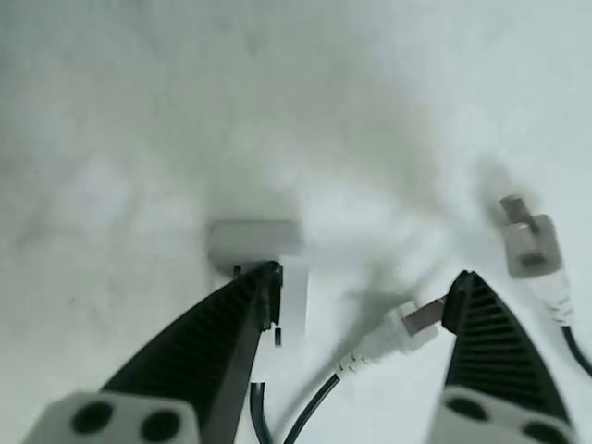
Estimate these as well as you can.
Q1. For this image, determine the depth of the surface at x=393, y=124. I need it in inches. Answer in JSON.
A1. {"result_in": 4.6}

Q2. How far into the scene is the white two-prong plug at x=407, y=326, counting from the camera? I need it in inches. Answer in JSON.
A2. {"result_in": 5.3}

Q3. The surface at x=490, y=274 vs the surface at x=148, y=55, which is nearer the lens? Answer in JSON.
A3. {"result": "surface at x=148, y=55"}

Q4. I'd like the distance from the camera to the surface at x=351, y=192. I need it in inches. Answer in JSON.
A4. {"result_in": 4.9}

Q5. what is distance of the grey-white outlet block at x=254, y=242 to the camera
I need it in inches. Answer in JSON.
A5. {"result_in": 4.9}

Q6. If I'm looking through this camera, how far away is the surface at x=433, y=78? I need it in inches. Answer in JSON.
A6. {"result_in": 4.4}

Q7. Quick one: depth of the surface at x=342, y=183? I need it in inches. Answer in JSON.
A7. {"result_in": 4.8}

